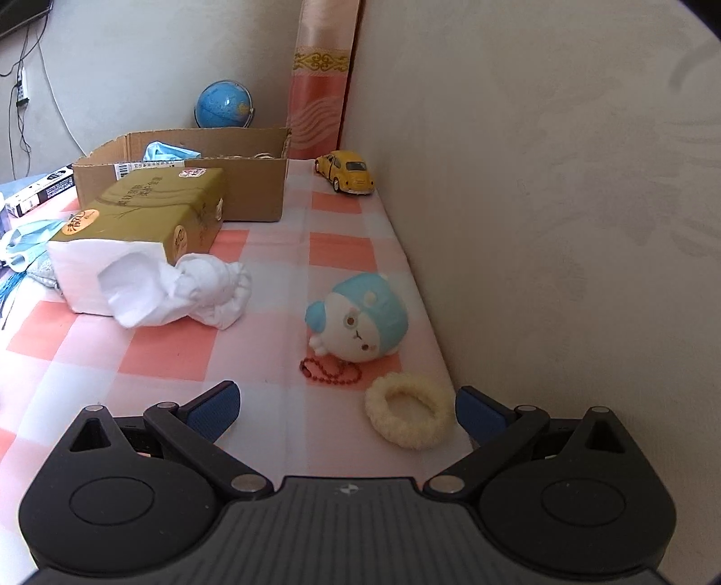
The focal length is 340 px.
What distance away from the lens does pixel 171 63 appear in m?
0.870

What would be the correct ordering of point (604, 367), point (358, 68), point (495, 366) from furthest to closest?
point (358, 68), point (495, 366), point (604, 367)

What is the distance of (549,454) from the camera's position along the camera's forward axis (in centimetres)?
7.8

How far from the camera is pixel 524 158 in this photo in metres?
0.138

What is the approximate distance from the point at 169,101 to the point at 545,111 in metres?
1.364

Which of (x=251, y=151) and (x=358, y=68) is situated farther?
(x=358, y=68)

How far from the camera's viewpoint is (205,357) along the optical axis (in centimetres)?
17.6

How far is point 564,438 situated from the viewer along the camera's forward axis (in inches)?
3.00

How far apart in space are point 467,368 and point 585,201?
0.116m

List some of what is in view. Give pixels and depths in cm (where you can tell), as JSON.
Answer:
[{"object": "cream fluffy ring", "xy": [410, 410]}, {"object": "blue-and-white plush keychain", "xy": [361, 320], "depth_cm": 16.5}, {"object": "yellow toy car", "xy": [347, 173], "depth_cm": 38.1}, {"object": "wall", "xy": [541, 203], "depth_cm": 12.9}]

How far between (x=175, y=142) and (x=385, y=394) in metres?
0.393

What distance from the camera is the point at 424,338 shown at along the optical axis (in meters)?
0.216

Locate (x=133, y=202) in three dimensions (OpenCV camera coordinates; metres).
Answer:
(-0.148, -0.072, 0.184)

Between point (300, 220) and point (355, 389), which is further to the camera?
point (300, 220)

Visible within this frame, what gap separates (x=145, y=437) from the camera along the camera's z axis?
0.244ft

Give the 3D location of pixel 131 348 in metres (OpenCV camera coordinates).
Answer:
(-0.132, 0.024, 0.170)

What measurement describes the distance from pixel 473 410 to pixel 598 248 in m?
0.078

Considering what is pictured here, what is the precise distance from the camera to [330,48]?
0.656m
